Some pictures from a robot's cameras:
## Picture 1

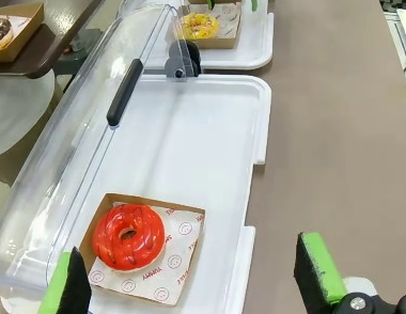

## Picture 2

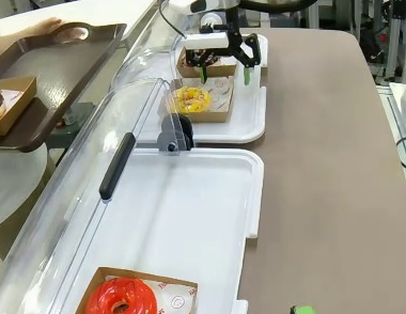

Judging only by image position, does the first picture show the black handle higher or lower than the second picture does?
higher
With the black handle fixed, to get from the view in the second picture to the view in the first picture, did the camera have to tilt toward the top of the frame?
no
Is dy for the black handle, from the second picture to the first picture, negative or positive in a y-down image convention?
negative
